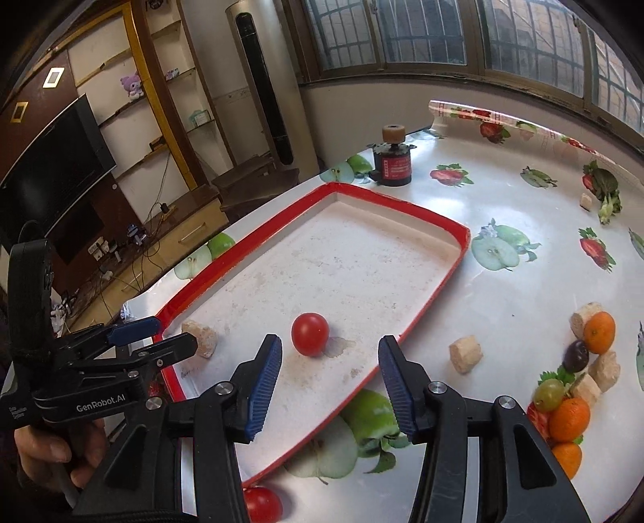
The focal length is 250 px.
[request] Would a 0.5 inches gap between the fingers be wide enough for the red tomato at <309, 331>?
[reply] No
[request] Tell me if the small beige block at <466, 353> is up or down from the shallow red-rimmed tray at <358, 256> in this photo.
[reply] Down
[request] Along the camera's axes, how far is it from the red tomato at <309, 331> to the shallow red-rimmed tray at <358, 256> in each of left/right, up/down and forward/back? No need to be exact.
[reply] Right: 2 inches, then up: 2 inches, then forward: 3 inches
[request] Looking at the picture, would you say the red tomato at <309, 331> is left or right of the small beige block at <466, 353>?
[reply] Left
[request] If someone dragged the small beige block at <466, 353> to the shallow red-rimmed tray at <358, 256>, would that drag bring the object closer to the camera or farther from it?
[reply] Farther
